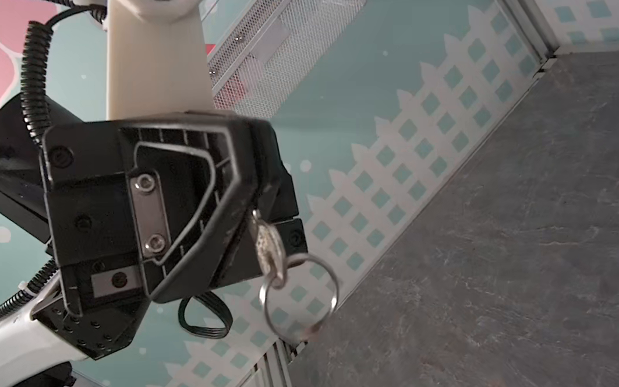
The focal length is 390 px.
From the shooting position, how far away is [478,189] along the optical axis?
64.2 cm

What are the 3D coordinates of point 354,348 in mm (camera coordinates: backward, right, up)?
(-622, 70, -233)

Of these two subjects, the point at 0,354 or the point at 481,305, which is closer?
the point at 0,354

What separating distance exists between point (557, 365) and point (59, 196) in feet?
1.499

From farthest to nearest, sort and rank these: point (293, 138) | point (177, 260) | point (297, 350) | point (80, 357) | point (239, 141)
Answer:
point (297, 350) → point (293, 138) → point (80, 357) → point (177, 260) → point (239, 141)

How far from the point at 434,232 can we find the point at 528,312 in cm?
21.4

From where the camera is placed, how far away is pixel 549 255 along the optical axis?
48.1cm

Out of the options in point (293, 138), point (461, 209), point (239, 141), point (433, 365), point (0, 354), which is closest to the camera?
point (239, 141)

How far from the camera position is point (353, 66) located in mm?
696

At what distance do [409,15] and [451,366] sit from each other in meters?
0.532

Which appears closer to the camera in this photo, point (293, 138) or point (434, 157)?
point (293, 138)

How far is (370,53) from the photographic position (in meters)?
0.697

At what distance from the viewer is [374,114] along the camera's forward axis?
727 millimetres

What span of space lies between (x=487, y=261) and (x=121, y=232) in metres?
0.507

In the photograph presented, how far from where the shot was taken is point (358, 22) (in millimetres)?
680

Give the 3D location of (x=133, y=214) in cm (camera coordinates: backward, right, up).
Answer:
(-14.8, -6.9, -0.8)

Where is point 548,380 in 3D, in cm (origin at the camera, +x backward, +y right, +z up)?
(-39.6, 23.8, -17.5)

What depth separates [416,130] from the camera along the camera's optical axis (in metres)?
0.756

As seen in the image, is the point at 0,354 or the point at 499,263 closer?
the point at 0,354

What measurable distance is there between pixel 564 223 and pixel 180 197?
50.3 centimetres

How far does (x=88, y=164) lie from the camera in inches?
5.50

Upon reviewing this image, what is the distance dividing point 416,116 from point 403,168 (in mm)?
94

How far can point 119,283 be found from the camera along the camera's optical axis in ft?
0.499
